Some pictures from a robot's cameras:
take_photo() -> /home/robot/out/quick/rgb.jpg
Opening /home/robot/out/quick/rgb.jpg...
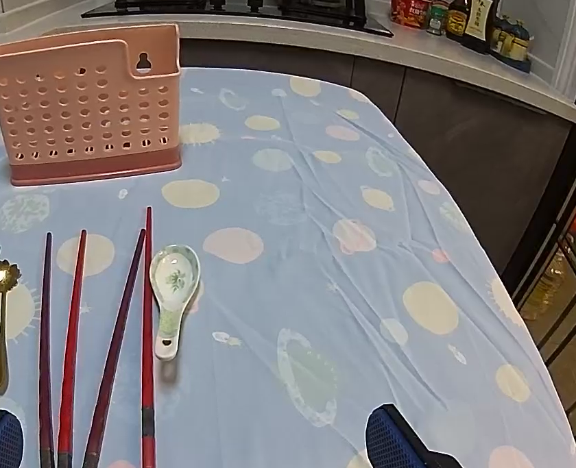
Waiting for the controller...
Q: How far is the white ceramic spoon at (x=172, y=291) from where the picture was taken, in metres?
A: It's 0.303 m away.
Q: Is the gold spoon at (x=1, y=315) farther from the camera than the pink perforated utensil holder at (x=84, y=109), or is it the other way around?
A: The pink perforated utensil holder is further.
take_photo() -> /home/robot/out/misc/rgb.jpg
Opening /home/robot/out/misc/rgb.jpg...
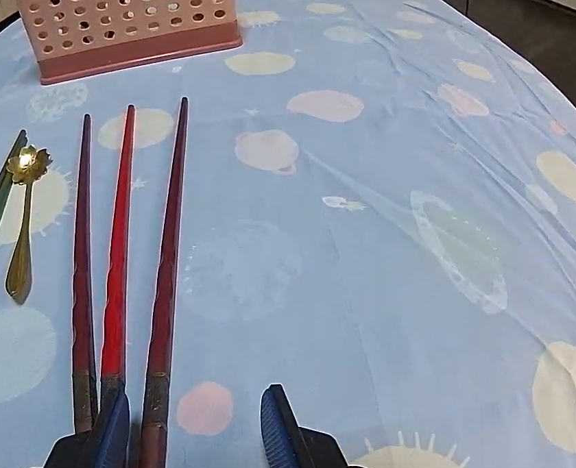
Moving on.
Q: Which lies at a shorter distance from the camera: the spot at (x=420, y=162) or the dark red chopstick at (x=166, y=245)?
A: I'd say the dark red chopstick at (x=166, y=245).
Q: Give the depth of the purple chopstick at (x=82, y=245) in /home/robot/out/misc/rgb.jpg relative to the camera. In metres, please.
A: 0.178 m.
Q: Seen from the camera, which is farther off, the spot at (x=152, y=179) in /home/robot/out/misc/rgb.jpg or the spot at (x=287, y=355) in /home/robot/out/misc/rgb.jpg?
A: It's the spot at (x=152, y=179) in /home/robot/out/misc/rgb.jpg.
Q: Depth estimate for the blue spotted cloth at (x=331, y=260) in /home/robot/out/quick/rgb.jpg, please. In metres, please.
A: I'd estimate 0.358 m.
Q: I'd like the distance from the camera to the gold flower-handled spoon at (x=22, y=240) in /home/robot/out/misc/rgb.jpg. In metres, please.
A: It's roughly 0.182 m from the lens.
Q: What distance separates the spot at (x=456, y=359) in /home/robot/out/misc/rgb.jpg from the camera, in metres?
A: Its depth is about 0.145 m.
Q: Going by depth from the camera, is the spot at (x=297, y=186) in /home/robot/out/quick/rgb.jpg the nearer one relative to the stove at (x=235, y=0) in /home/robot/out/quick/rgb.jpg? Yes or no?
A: yes
